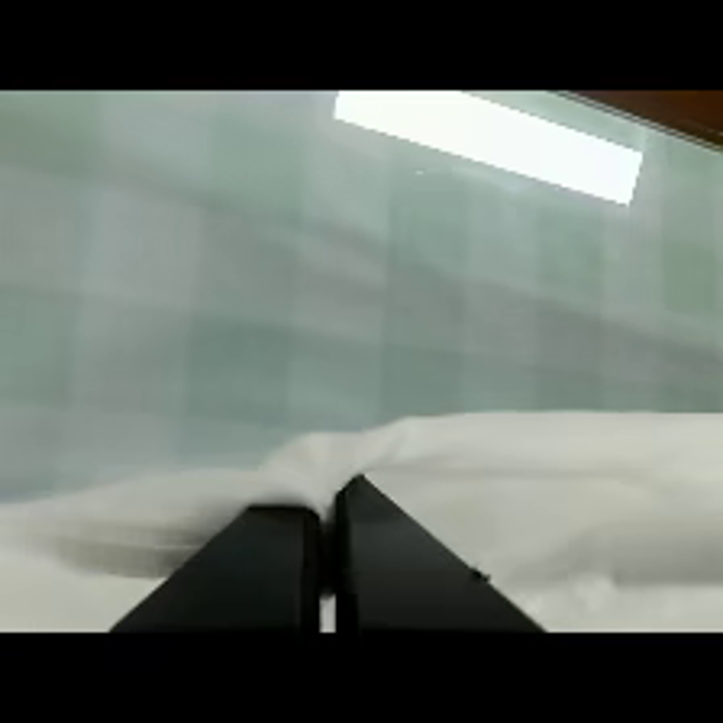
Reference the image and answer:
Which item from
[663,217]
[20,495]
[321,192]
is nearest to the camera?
[20,495]

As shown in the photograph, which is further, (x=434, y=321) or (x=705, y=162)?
(x=705, y=162)

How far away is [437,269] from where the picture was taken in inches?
12.47

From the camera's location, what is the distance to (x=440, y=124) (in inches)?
12.92

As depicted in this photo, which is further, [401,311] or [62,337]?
[401,311]

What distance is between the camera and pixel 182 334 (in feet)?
0.87

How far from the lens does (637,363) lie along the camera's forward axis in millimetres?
356

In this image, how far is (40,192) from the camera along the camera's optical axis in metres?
0.25

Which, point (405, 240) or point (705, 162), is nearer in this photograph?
point (405, 240)

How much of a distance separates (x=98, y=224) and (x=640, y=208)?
25.5 cm

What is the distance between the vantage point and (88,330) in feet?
0.83

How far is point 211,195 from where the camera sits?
27.9cm

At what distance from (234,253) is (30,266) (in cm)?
6.9

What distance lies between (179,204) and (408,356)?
0.339 feet

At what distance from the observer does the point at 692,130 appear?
1.297 feet

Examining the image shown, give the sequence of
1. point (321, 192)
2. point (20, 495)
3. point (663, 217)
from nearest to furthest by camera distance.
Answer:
1. point (20, 495)
2. point (321, 192)
3. point (663, 217)

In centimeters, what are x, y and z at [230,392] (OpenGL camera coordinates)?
(-3.7, -0.6, -27.1)

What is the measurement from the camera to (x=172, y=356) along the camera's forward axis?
0.866 ft

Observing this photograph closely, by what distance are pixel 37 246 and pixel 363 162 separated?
0.13 meters

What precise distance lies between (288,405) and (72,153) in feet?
0.37

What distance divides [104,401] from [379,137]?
6.02 inches

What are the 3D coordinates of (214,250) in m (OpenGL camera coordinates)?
(-0.044, 0.044, -0.277)

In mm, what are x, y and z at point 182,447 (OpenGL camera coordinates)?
(-52, -25, -262)
